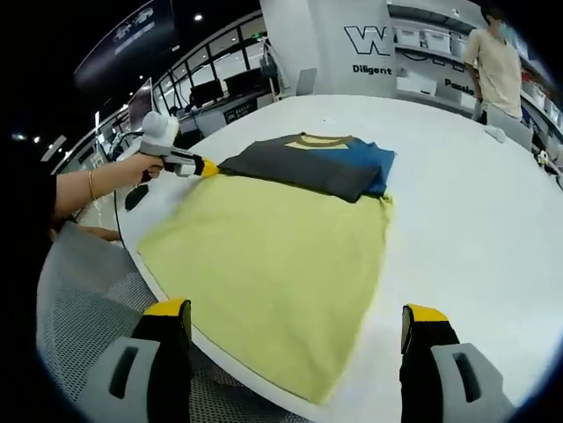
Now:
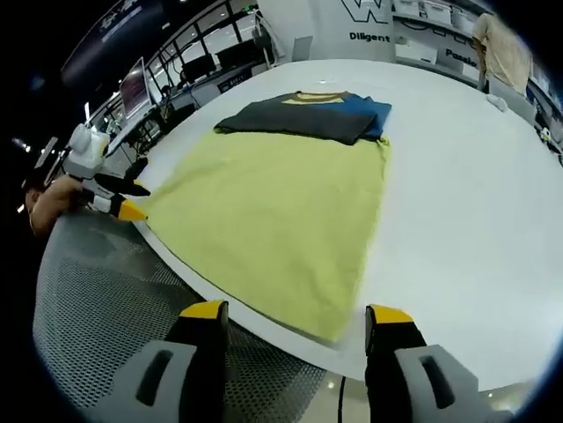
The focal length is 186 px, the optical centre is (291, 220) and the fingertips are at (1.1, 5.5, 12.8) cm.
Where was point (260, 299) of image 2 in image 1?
[253, 357]
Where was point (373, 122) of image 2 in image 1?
[377, 176]
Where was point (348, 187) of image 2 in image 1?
[348, 252]
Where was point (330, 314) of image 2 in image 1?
[319, 378]
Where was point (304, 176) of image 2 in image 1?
[304, 237]
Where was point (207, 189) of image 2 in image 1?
[204, 237]
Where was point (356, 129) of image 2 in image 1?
[360, 185]
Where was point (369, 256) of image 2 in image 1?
[363, 326]
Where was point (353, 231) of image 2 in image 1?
[349, 301]
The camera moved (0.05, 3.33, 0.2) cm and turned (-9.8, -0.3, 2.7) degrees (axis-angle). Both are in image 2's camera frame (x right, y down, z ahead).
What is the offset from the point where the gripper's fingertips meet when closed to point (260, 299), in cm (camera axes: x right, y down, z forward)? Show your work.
In image 1: (253, 357)
Lens distortion: too large to triangulate
Depth by eye: about 14.0 cm
Right of the camera: about -2.5 cm
Down from the camera: about 6.3 cm
Offset = (right, down, depth) - fingertips = (-2.5, 6.3, 14.0) - (1.1, 5.5, 12.8) = (-3.6, 0.8, 1.2) cm
Between the fingers? maybe
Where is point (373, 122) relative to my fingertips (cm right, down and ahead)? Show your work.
In image 1: (377, 176)
Lens distortion: too large to triangulate
Depth by eye: about 23.3 cm
Right of the camera: about 12.3 cm
Down from the camera: about -14.8 cm
Offset = (right, down, depth) - fingertips = (12.3, -14.8, 23.3) - (1.1, 5.5, 12.8) = (11.2, -20.3, 10.5) cm
Between the fingers? no
